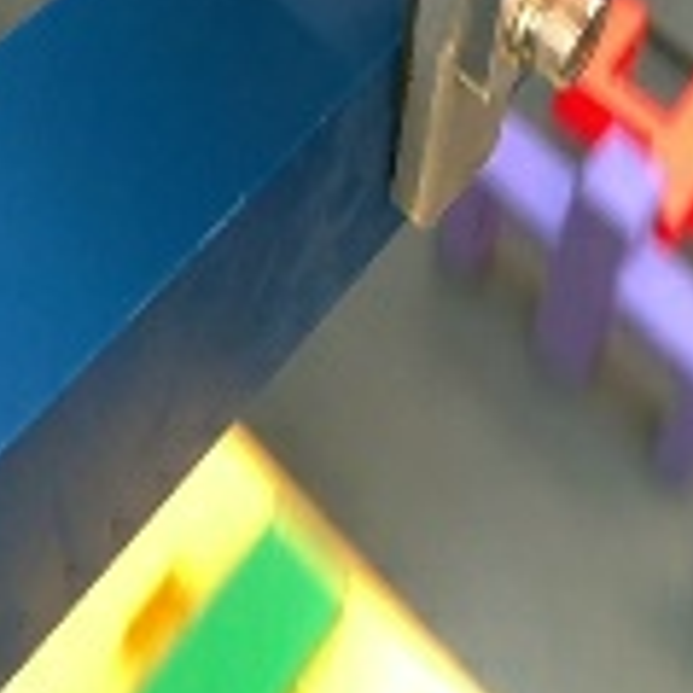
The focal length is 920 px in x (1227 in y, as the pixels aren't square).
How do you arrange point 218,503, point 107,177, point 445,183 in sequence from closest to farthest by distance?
point 107,177 < point 445,183 < point 218,503

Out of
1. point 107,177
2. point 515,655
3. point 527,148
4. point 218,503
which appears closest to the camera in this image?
point 107,177

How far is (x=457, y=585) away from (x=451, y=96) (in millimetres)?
317

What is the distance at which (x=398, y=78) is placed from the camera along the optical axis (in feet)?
0.463

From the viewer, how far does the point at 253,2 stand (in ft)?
0.446

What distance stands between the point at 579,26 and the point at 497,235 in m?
0.396

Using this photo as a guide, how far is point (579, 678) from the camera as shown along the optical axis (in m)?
0.417

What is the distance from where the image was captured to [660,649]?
42.5 cm

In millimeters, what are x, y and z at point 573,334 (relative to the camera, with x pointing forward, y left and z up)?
(464, -112, 5)

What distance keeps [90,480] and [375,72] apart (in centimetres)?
6.0

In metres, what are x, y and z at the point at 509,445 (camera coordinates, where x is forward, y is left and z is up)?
(0.462, -0.080, -0.036)

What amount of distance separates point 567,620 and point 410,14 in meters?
0.334

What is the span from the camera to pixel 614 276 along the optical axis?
425 mm

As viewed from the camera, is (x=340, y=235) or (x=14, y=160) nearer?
(x=14, y=160)

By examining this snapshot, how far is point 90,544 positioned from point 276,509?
0.813ft

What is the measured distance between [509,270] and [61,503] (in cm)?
40.8

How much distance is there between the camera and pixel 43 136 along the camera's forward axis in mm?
122

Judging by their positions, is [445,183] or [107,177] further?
[445,183]

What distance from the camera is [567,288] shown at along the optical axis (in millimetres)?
447

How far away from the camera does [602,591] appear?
0.434 meters

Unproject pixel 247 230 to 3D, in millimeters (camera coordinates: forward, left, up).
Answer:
(125, 14, 12)

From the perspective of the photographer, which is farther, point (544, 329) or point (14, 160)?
point (544, 329)

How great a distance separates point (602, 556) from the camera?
0.441m
